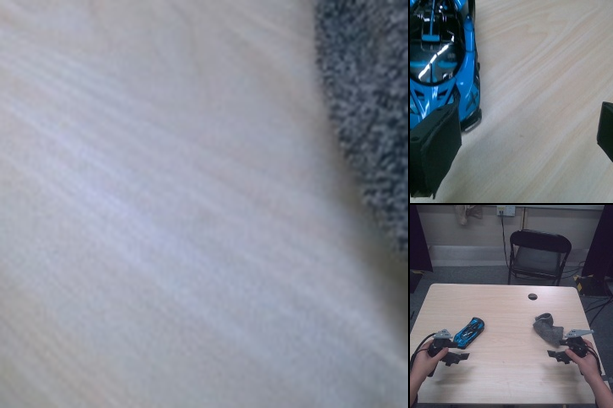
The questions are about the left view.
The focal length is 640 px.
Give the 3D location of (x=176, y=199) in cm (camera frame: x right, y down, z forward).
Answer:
(-0.7, -0.1, 16.4)

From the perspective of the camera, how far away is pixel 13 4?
0.669ft

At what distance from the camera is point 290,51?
18.3cm

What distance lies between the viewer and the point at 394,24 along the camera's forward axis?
0.132 metres

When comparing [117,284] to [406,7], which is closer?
[406,7]

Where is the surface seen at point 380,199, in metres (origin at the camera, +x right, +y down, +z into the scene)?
(0.036, -0.001, 0.134)

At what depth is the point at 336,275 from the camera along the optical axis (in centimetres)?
15.0

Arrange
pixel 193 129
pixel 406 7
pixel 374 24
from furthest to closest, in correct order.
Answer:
pixel 193 129 → pixel 374 24 → pixel 406 7

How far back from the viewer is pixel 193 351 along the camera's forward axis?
0.476 feet

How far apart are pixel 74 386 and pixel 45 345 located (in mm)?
12

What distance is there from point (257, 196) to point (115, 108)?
50mm

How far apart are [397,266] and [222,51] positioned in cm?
7.9

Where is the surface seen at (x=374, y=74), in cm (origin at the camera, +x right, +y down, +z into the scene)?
(3.6, -2.8, 13.7)

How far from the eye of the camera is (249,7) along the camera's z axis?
0.192 m

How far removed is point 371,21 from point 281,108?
0.033 m

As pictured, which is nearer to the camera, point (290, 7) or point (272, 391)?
point (272, 391)

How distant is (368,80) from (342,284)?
0.153 ft

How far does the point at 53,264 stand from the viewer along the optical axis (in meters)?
0.158

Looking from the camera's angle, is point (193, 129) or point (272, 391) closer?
point (272, 391)

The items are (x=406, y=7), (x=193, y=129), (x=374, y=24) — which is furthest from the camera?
(x=193, y=129)

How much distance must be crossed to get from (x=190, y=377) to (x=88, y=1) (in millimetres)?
124

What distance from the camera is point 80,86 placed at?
0.184m

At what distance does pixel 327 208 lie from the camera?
0.158 m
